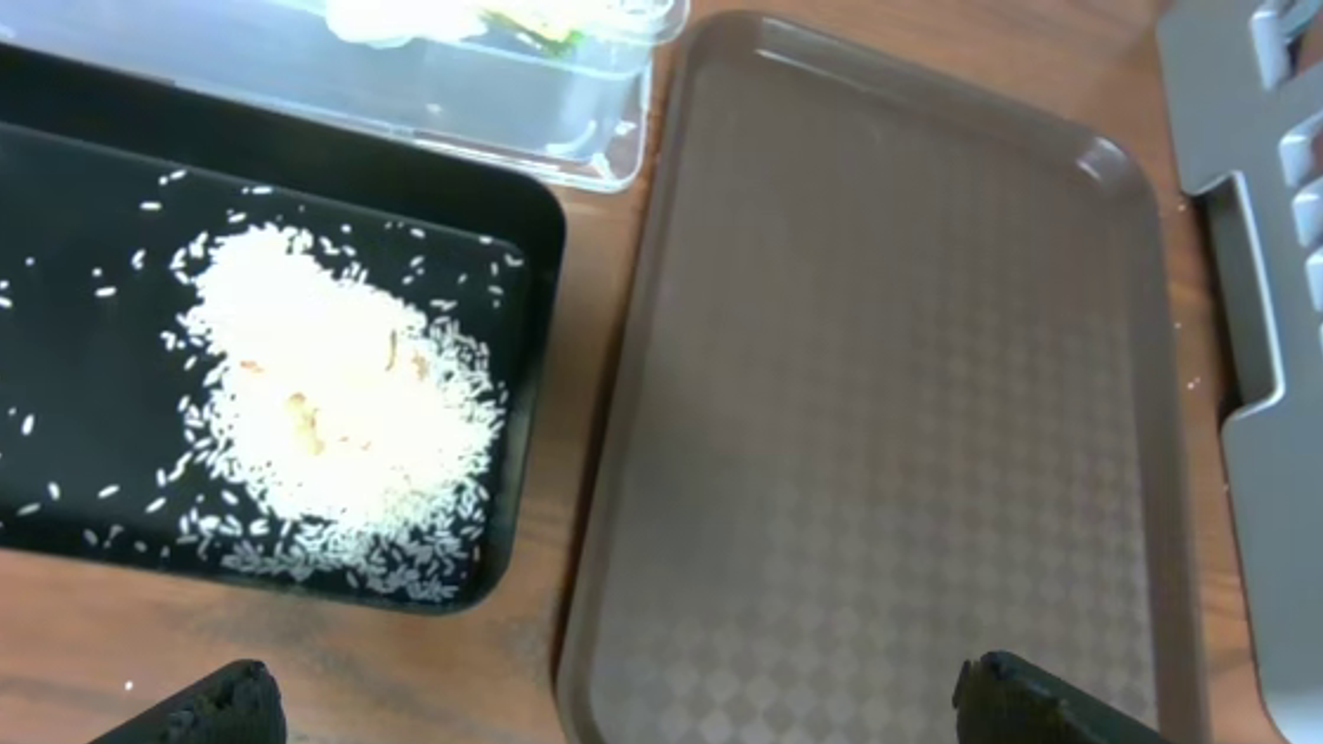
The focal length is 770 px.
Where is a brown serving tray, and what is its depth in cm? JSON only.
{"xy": [889, 506], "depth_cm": 36.0}
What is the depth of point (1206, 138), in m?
0.47
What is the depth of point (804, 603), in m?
0.34
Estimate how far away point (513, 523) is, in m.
0.29
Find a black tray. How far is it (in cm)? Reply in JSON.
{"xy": [20, 145], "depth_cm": 31.9}
